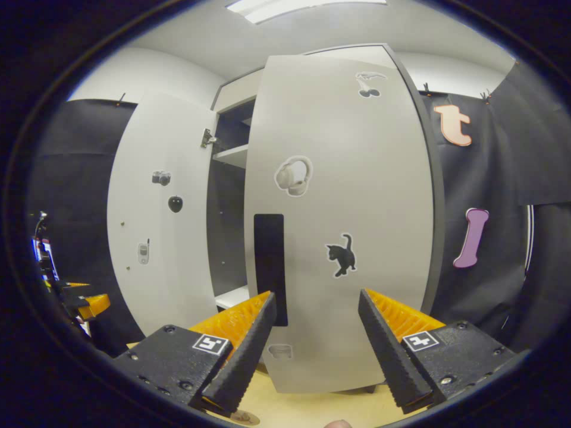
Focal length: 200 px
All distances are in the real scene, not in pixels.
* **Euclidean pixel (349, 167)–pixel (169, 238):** 391 mm
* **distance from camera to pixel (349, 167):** 246 mm
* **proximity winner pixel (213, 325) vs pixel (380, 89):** Pixel (213, 325)
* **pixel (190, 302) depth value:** 379 mm
